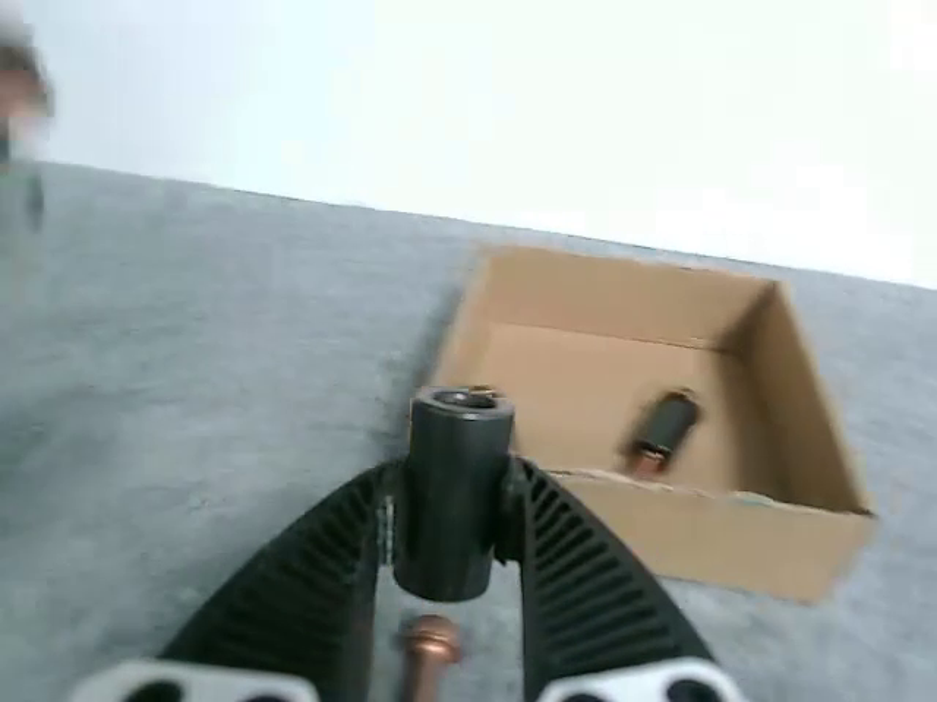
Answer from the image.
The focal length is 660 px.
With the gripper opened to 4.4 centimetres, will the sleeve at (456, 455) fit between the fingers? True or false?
True
